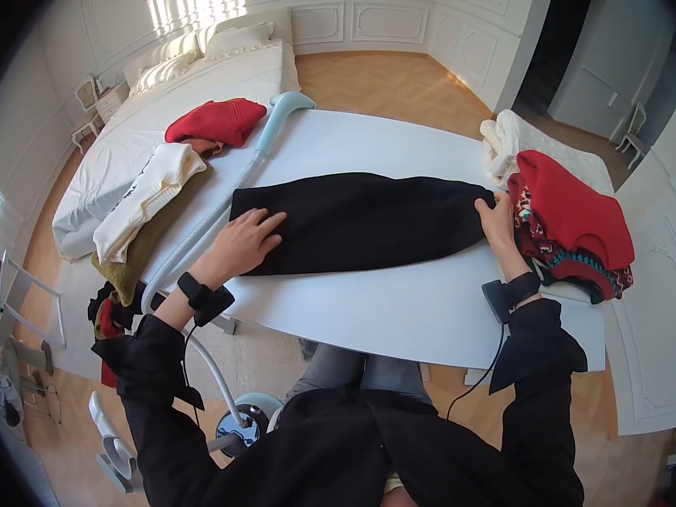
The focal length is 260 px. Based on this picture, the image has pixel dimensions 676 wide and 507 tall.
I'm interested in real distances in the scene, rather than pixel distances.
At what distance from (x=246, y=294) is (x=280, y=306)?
65 millimetres

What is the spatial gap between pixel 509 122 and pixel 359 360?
683mm

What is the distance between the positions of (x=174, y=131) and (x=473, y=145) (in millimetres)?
828

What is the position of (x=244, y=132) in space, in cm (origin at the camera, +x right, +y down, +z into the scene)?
(-24.8, -31.3, 59.4)

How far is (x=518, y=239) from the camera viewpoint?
1.243ft

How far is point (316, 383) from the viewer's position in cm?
54.7

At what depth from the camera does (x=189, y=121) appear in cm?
57.4

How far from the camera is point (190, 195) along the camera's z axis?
50.8 centimetres

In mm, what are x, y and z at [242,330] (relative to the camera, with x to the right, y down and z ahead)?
(-455, 359, 1134)

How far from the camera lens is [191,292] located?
11.10 inches

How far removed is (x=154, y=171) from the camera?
0.473m

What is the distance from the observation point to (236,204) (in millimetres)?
464

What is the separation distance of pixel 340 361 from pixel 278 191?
407 millimetres

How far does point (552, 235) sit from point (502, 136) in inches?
11.16

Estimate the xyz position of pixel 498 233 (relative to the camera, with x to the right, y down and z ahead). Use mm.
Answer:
(244, -32, 343)

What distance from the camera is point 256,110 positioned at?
2.069ft

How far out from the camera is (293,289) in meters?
0.411

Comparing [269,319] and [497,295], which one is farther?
[269,319]

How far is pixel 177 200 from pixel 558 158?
2.858ft
